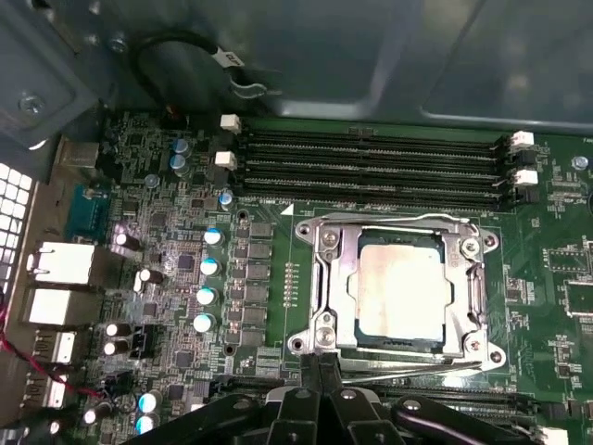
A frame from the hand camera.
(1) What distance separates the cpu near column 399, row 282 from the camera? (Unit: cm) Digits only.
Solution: 17.6
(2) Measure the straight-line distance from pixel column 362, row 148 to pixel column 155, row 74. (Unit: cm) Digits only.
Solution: 11.0
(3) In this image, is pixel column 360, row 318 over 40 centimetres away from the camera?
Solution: no
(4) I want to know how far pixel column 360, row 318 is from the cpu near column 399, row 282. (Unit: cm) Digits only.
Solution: 2.6
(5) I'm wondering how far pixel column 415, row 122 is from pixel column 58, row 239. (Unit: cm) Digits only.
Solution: 19.2
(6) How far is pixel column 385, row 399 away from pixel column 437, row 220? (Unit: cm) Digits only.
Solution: 9.1
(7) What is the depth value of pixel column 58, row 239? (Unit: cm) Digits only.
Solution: 17.1
